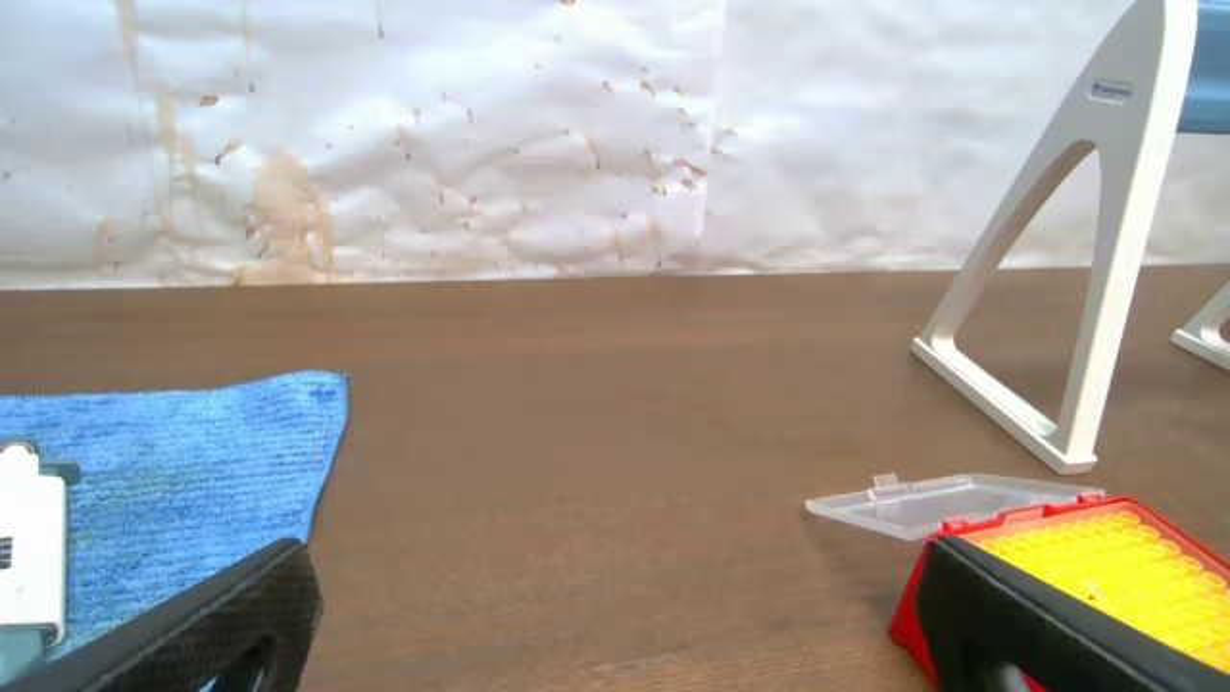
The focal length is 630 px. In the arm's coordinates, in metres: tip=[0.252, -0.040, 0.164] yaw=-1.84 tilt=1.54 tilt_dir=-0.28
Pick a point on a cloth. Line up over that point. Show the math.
Cloth: pixel (206, 460)
Going straight down, the gripper lands: below the image
Error right in the image ≈ -0.231 m
Error up in the image ≈ 0.204 m
Image right, in the arm's axes = (cos(yaw), sin(yaw)) = (cos(-1.84), sin(-1.84)) = (-0.266, -0.964)
Image up, in the arm's axes = (-sin(yaw), cos(yaw)) = (0.964, -0.266)
Move = error right * image right + error up * image up = -0.231 * (-0.266, -0.964) + 0.204 * (0.964, -0.266) = (0.258, 0.168) m
Target = tip + move = (0.252, -0.040) + (0.258, 0.168) = (0.510, 0.128) m
Length of the move = sqrt(0.258^2 + 0.168^2) = 0.308 m
Lined up already (within 0.02 m)? 0.308 >= 0.02, so no
